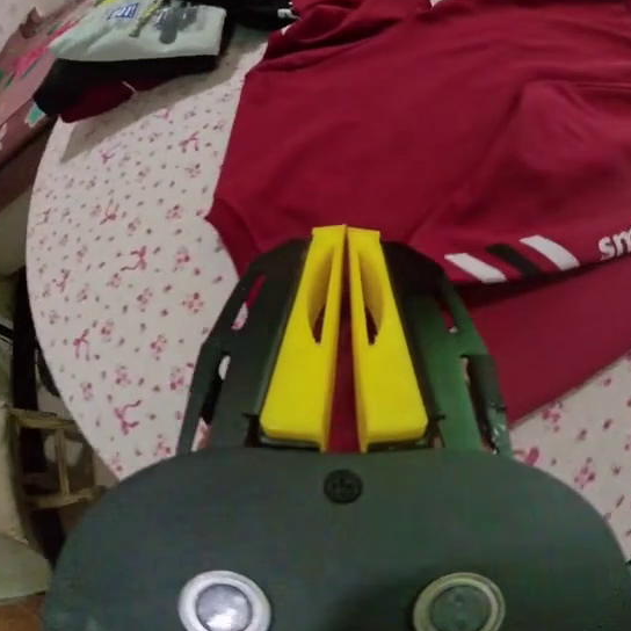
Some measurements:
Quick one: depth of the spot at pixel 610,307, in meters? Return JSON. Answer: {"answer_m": 0.154}
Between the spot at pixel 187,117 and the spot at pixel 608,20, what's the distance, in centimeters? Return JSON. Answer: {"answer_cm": 54.9}
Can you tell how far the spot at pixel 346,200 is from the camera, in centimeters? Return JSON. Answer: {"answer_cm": 21.5}
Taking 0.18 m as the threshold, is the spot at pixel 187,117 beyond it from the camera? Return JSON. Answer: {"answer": true}
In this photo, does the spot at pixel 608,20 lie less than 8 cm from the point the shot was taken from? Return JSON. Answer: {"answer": false}
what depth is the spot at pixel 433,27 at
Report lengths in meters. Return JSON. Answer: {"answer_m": 0.237}
